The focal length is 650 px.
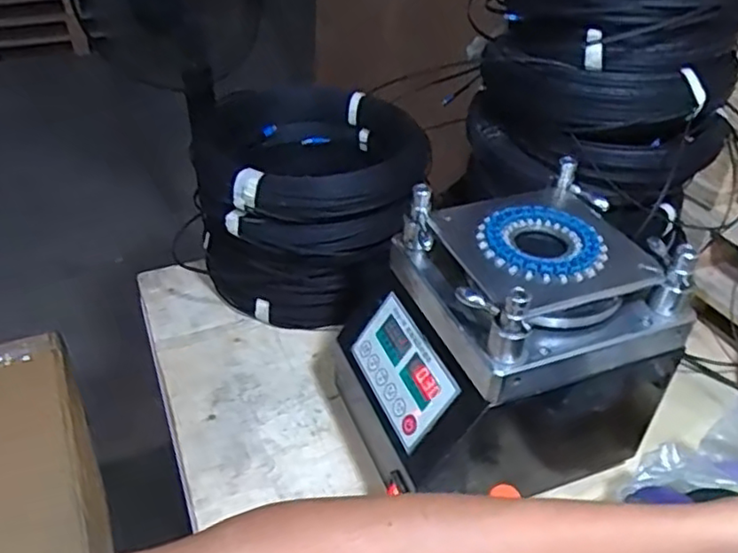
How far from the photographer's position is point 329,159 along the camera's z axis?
1.053 metres

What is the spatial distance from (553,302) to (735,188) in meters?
0.600

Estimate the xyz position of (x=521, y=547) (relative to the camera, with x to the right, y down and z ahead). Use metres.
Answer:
(0.070, 0.126, 0.304)

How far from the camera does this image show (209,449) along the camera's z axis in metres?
0.770

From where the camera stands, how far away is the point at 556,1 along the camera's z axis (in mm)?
820

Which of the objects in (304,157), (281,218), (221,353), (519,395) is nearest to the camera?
(519,395)

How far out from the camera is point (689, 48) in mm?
816

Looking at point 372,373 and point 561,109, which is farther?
point 561,109

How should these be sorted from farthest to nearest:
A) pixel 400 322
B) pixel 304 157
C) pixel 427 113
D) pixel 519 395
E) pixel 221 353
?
pixel 427 113 → pixel 304 157 → pixel 221 353 → pixel 400 322 → pixel 519 395

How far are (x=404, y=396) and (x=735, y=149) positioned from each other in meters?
0.671

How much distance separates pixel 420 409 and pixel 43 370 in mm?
718

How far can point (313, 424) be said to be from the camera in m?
0.793

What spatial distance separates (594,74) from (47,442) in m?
0.982

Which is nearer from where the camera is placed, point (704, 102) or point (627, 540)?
point (627, 540)

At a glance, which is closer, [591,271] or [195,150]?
[591,271]

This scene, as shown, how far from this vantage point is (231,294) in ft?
3.081

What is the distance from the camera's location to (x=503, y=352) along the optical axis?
552mm

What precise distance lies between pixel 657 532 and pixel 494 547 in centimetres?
8.5

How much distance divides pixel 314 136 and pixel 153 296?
355 mm

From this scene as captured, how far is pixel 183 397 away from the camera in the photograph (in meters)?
0.813

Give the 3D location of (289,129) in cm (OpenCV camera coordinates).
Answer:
(-12.8, -23.6, 104.1)

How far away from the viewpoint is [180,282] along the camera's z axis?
980 millimetres

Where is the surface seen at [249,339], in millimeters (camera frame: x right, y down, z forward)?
(-167, 89, 901)
